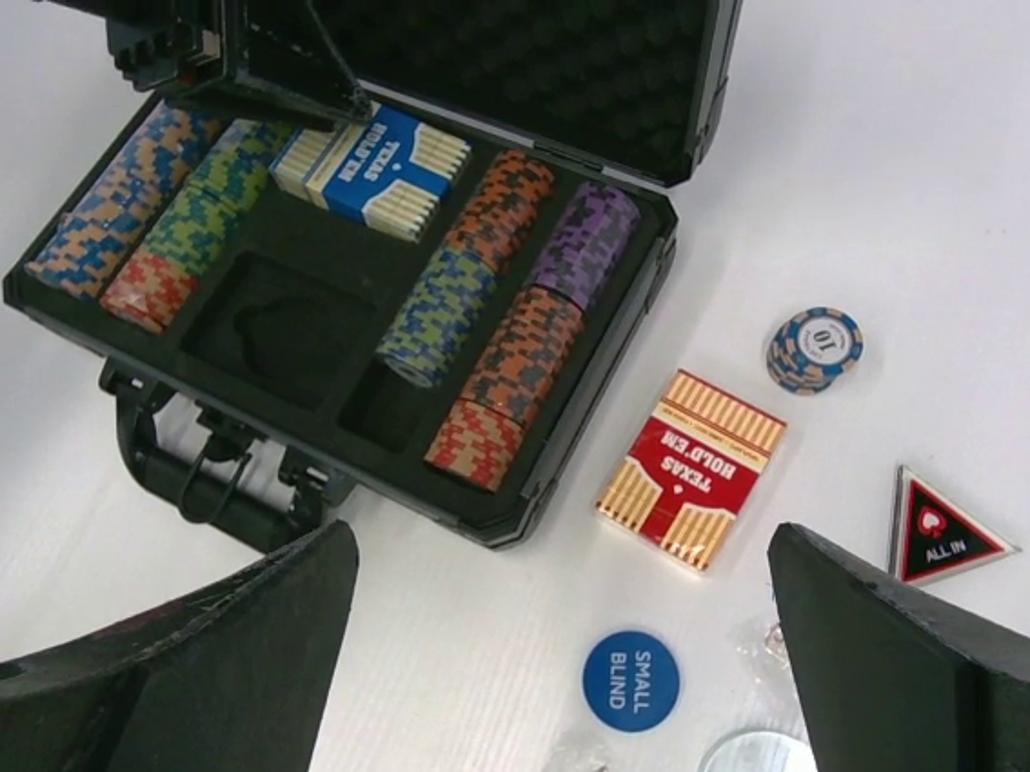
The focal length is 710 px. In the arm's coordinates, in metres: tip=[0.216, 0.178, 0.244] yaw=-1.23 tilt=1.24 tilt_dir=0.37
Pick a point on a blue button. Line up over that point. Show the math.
Blue button: at (631, 682)
Where the gripper would land: (608, 642)
Error right in the image ≈ 0.011 m
Error up in the image ≈ -0.019 m
Image right, in the arm's axes = (cos(yaw), sin(yaw)) = (cos(-1.23), sin(-1.23)) = (0.334, -0.942)
Image up, in the arm's axes = (-sin(yaw), cos(yaw)) = (0.942, 0.334)
Move = error right × image right + error up × image up = 0.011 × (0.334, -0.942) + (-0.019) × (0.942, 0.334) = (-0.014, -0.017) m
Target = tip + move = (0.216, 0.178) + (-0.014, -0.017) = (0.202, 0.161) m
Distance to move = √((-0.014)² + (-0.017)²) = 0.022 m
Lined up to begin with (within 0.02 m)? 0.022 ≥ 0.02, so no
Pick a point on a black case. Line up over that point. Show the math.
Black case: at (600, 86)
Where the gripper would land: (608, 642)
Error right in the image ≈ 0.004 m
Error up in the image ≈ 0.269 m
Image right, in the arm's axes = (cos(yaw), sin(yaw)) = (cos(-1.23), sin(-1.23)) = (0.334, -0.942)
Image up, in the arm's axes = (-sin(yaw), cos(yaw)) = (0.942, 0.334)
Move = error right × image right + error up × image up = 0.004 × (0.334, -0.942) + 0.269 × (0.942, 0.334) = (0.255, 0.086) m
Target = tip + move = (0.216, 0.178) + (0.255, 0.086) = (0.471, 0.264) m
Distance to move = √(0.255² + 0.086²) = 0.269 m
Lined up to begin with (within 0.02 m)? 0.269 ≥ 0.02, so no
